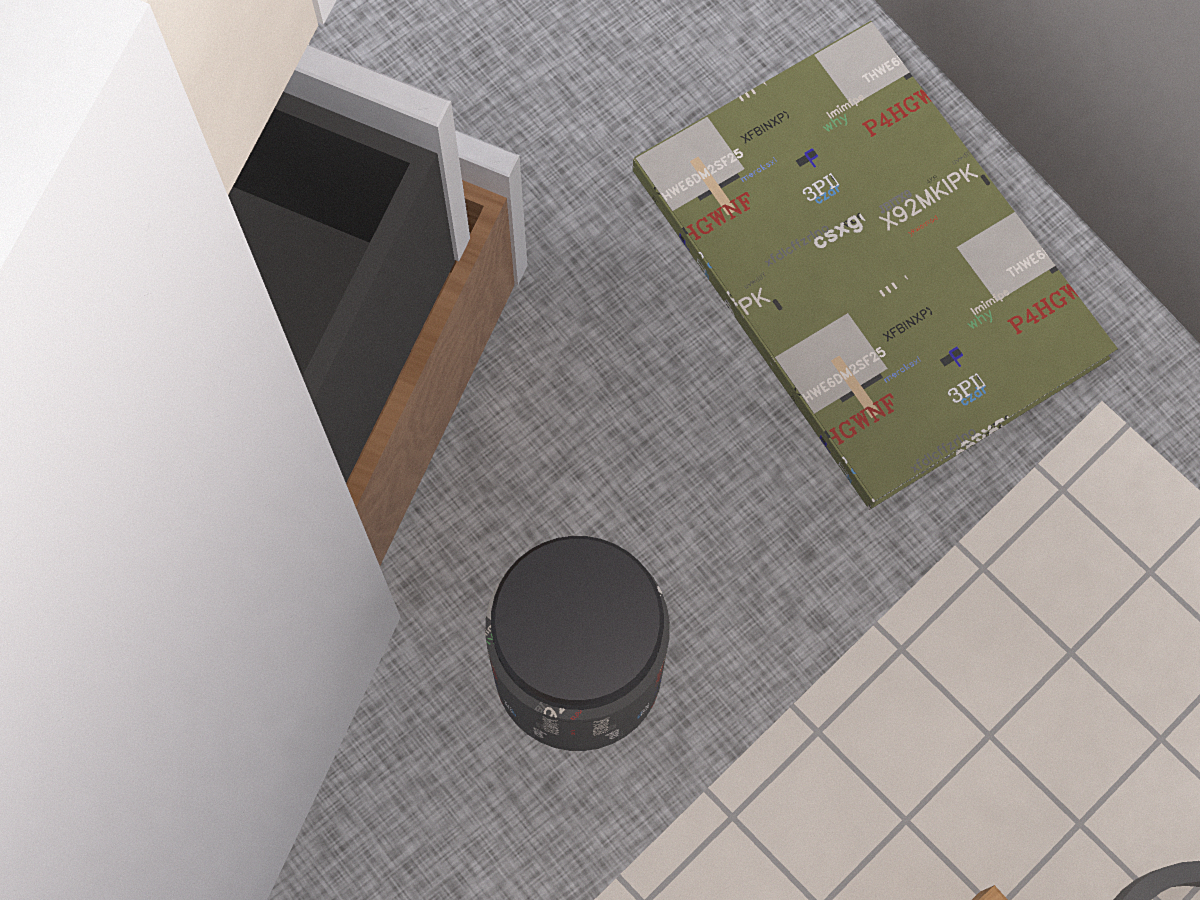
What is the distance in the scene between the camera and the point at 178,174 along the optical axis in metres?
0.476

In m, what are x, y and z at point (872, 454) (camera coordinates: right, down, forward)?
(0.137, 0.002, 1.007)

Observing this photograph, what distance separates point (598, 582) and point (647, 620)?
27 millimetres

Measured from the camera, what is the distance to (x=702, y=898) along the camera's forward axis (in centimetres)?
95.7

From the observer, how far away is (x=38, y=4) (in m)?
0.422

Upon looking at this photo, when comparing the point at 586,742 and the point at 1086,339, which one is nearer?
the point at 586,742

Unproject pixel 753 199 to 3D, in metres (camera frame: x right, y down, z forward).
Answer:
(0.080, -0.131, 1.048)

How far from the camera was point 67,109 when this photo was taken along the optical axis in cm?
41.4

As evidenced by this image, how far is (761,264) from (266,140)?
31.2cm

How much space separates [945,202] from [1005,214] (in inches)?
1.25

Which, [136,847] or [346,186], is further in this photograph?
[346,186]

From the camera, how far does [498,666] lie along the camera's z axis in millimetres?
889

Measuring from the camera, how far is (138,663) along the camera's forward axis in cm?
60.3

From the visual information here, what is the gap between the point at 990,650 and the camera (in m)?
0.994

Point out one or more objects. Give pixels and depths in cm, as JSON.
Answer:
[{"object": "book", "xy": [872, 263], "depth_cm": 103.8}]

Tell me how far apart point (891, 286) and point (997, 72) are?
0.569 meters

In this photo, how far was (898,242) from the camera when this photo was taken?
3.417 feet

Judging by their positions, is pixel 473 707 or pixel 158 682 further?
pixel 473 707
